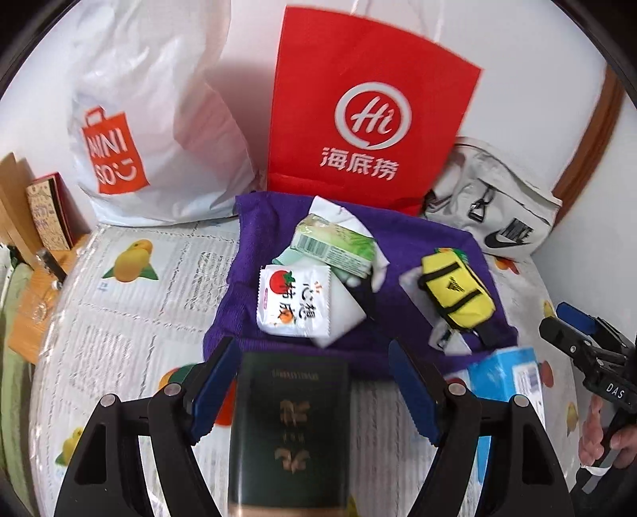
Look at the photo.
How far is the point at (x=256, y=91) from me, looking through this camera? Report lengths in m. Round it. The range from the camera to the point at (x=256, y=91) is 0.28 m.
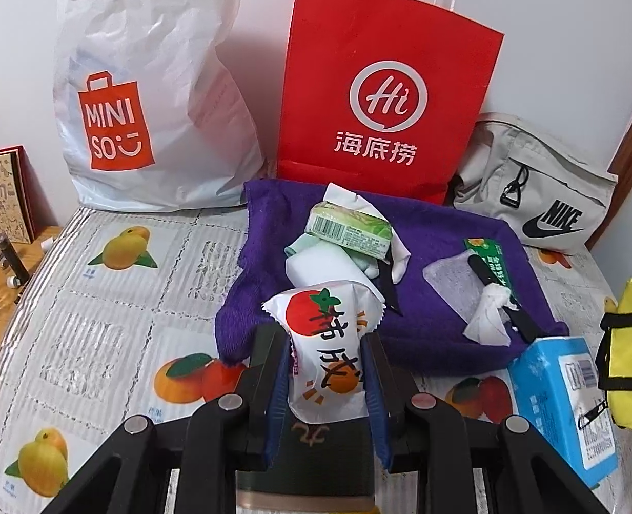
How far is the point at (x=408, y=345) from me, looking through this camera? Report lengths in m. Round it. The range from the camera to the point at (x=408, y=345) is 0.23 m.
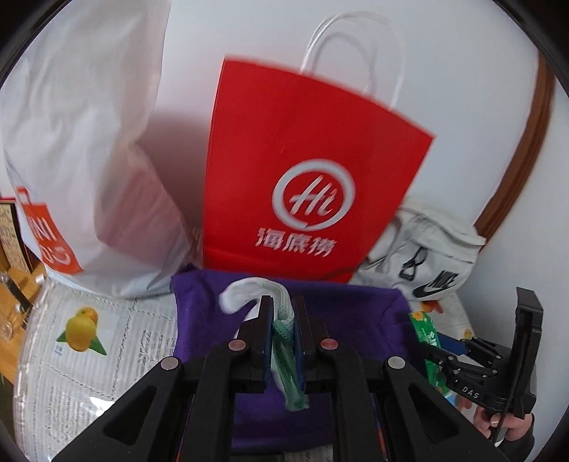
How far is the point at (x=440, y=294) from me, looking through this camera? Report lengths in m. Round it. The range from the camera to the point at (x=440, y=294) is 0.37 m.
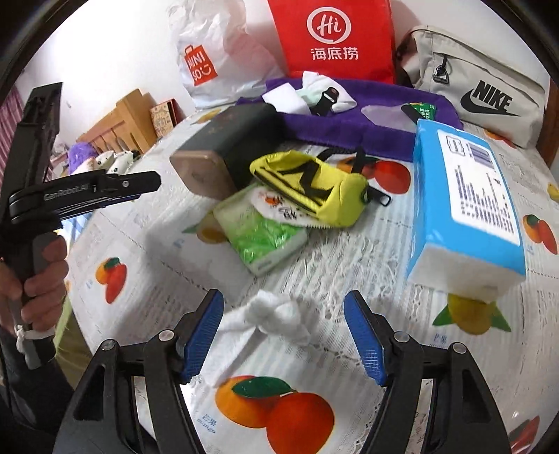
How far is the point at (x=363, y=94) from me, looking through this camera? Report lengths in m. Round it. The range from the camera to the point at (x=363, y=94) is 0.32 m.
